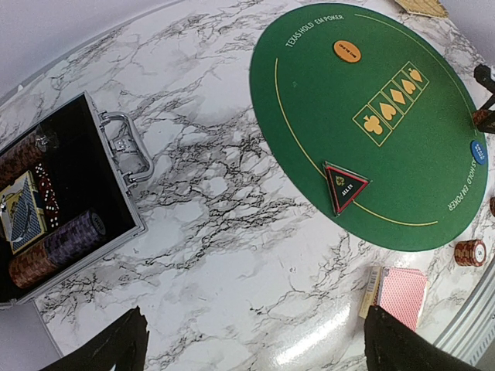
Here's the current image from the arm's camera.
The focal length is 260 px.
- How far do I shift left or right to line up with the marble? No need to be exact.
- left: 1 cm
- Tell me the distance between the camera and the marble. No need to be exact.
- 28 cm
